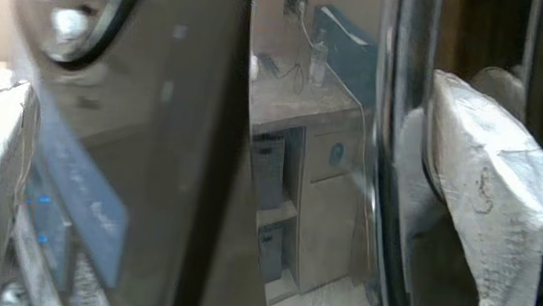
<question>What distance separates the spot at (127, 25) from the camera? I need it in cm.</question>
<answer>37.5</answer>
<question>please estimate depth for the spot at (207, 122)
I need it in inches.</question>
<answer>13.9</answer>
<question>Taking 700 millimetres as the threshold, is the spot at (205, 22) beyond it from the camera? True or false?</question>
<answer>False</answer>
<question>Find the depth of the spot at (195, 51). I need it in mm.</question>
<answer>334</answer>
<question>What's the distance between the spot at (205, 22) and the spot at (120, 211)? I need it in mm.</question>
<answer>189</answer>
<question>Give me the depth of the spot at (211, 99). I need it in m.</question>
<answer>0.344</answer>
